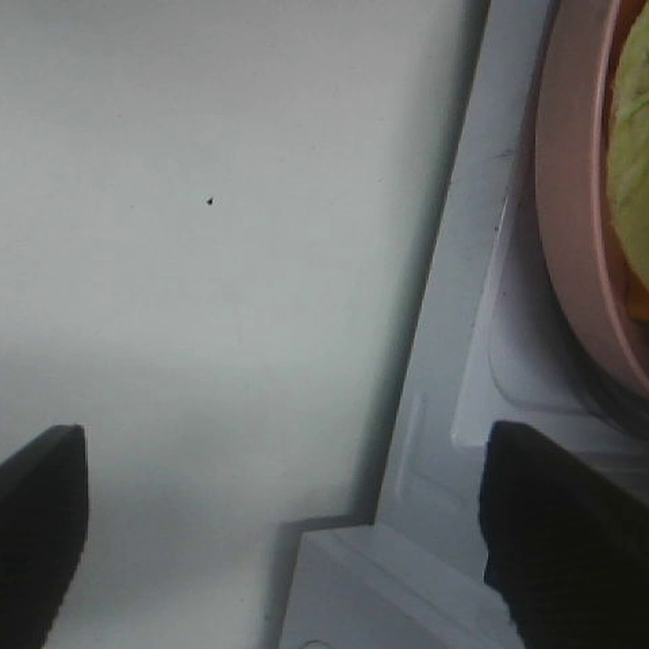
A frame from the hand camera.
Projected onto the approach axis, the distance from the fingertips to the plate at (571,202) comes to 118 mm.
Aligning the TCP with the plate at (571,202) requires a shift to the right.
